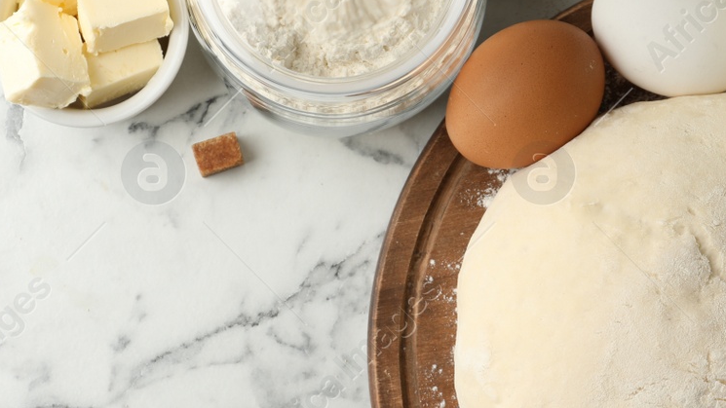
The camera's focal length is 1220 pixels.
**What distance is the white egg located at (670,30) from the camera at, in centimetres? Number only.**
40.3

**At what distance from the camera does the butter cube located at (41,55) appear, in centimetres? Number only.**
42.4

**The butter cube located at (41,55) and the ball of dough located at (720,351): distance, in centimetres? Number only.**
24.9

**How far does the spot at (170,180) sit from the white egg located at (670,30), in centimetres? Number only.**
19.1

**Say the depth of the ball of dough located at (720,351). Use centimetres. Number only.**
37.1

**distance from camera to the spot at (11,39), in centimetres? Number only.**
43.0

